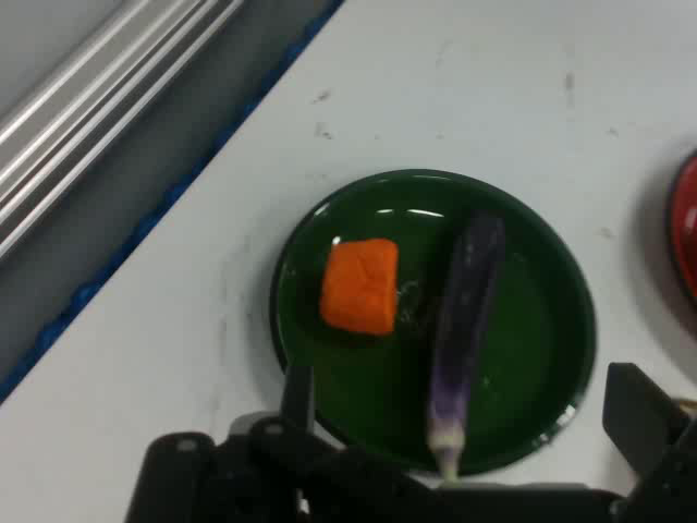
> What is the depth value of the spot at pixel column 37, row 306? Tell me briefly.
I'd estimate 61.6 centimeters.
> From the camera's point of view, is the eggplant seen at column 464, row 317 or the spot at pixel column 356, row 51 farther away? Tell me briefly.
The spot at pixel column 356, row 51 is the farther one.
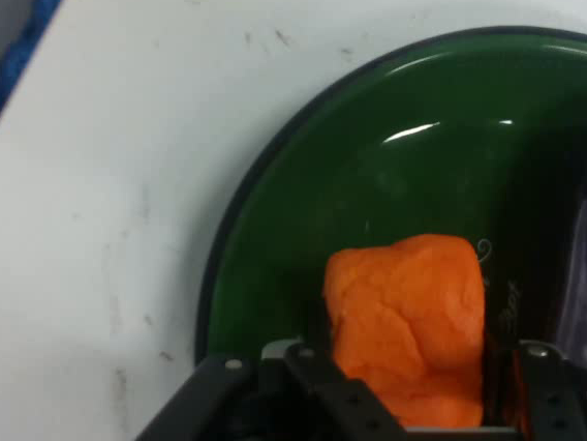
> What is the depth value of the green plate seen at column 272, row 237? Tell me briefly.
I'd estimate 23.9 centimeters.
